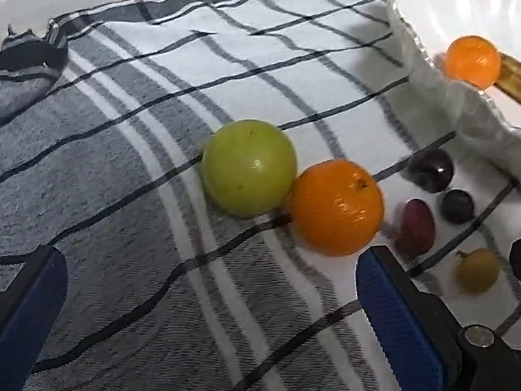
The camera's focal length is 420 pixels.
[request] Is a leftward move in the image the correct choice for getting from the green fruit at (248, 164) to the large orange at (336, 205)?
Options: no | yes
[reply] no
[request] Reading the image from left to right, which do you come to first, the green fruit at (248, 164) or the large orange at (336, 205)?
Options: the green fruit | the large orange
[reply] the green fruit
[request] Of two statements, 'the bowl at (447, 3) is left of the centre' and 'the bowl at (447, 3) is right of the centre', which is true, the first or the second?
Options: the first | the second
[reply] the second
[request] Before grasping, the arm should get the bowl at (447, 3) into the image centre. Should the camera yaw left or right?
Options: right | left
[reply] right
